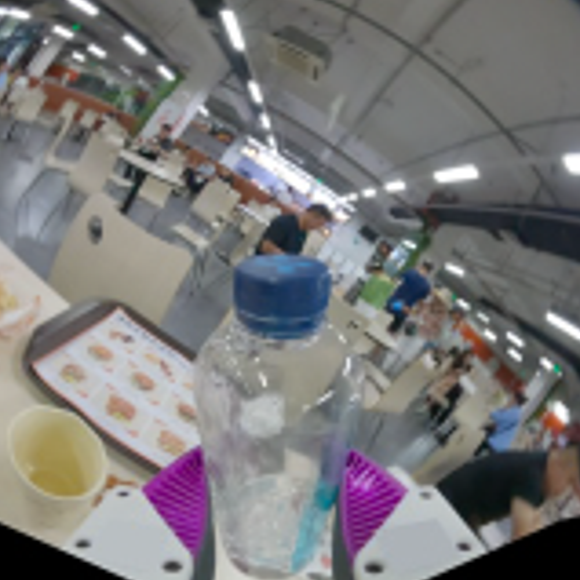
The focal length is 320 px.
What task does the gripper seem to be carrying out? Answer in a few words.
Gripping a plastic bottle
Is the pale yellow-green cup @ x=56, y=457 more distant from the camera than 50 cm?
no
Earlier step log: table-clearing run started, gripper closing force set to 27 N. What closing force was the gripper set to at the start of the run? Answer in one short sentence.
The gripper closing force was set to 27 N.
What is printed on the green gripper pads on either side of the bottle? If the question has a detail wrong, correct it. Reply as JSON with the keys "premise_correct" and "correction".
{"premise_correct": false, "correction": "The gripper pads are purple, not green."}
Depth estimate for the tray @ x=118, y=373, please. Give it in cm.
42 cm
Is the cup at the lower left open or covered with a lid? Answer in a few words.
Open, no lid
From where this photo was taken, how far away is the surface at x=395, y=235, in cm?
796 cm
